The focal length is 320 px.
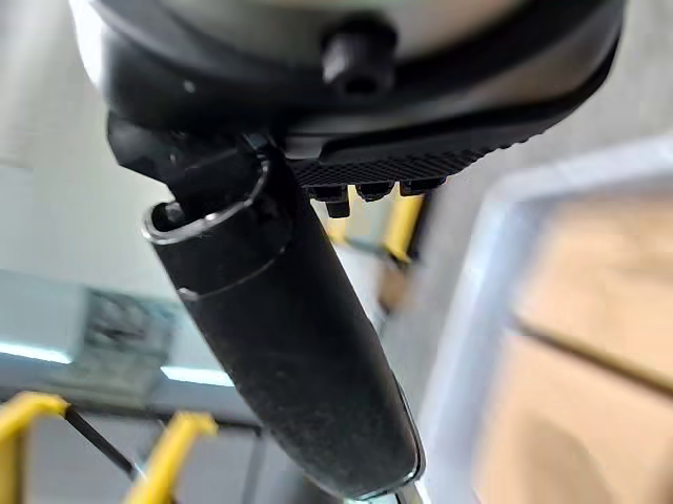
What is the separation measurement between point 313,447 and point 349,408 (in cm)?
1.4

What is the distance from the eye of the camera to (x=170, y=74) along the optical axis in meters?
0.05

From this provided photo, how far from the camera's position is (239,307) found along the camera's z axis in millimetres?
60

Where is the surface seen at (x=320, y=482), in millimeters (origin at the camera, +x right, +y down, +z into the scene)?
(-4, 60, 85)

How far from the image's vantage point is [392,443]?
82 mm

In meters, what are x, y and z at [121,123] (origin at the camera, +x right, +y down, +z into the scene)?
(-0.038, -0.024, 0.056)

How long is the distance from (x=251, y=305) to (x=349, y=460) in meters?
0.05

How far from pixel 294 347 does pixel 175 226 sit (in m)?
0.03

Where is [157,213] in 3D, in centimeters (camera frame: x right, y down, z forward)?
(-3.4, -0.9, 6.0)

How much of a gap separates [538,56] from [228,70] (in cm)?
4.6

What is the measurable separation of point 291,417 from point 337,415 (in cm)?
1.0

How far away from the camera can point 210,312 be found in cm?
6.1

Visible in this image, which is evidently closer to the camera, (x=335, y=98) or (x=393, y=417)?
(x=335, y=98)

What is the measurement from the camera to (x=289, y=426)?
2.90 inches

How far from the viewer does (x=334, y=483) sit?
8.4 cm

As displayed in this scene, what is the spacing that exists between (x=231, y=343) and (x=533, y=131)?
7.2 centimetres

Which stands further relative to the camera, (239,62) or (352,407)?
(352,407)

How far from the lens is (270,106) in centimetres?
5.1

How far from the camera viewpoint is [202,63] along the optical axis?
0.152 ft

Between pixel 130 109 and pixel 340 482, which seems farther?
pixel 340 482

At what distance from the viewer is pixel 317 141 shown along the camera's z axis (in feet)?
0.20
